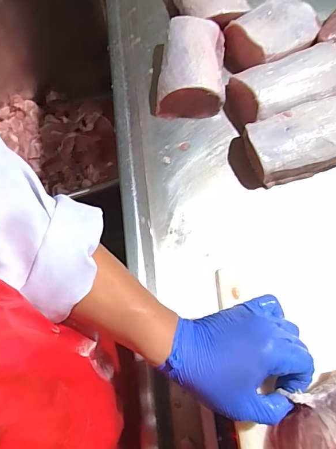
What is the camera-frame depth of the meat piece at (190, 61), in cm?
67.0
